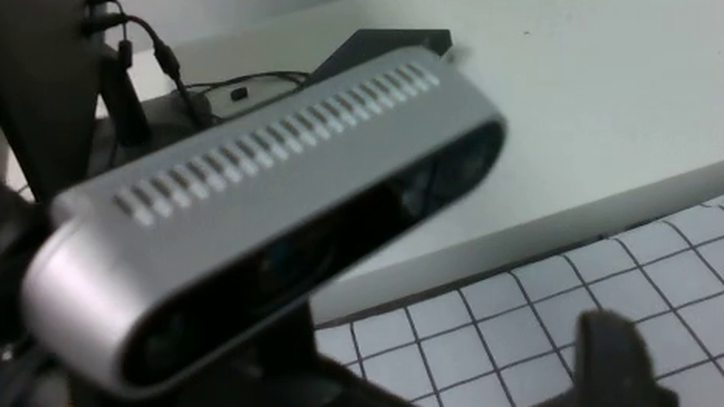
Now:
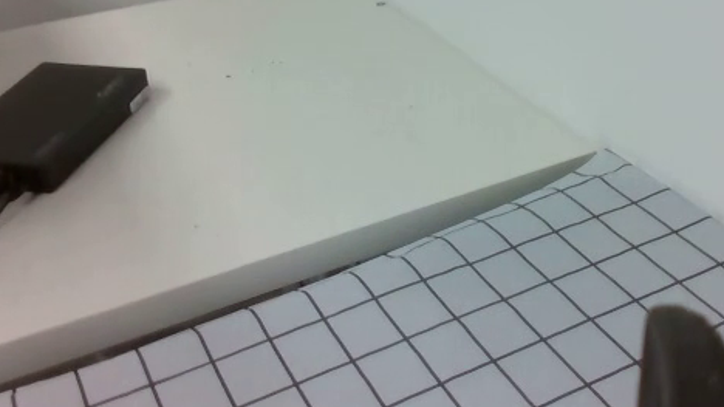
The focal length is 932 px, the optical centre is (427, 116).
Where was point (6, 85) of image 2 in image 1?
[327, 52]
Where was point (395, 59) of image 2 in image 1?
[698, 5]
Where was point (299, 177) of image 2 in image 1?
[603, 127]
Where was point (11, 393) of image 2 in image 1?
[350, 326]
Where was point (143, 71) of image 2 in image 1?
[447, 32]
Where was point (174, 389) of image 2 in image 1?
[496, 328]
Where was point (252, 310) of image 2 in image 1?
[566, 255]
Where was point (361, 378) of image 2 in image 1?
[683, 327]
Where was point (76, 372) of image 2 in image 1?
[406, 308]
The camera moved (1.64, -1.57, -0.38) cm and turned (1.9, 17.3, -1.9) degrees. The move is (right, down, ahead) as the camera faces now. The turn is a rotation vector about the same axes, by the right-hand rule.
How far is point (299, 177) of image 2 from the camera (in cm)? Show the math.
Match in image 1: (603, 127)
Lens distortion: small
Corrected for the turn = (603, 127) rotated by (-1.9, -17.3, 1.9) degrees = (318, 159)
Shift in x = 318 - 299 = 19 px
Pixels from centre = 318 - 427 = -109 px
Depth = (focal length · move right - pixels from centre · move ahead) / shift = (932 · 1.64 - (-109) · (-0.38)) / 19 = (1528.48 - 41.42) / 19 = 1487.06 / 19 = 78.3 cm
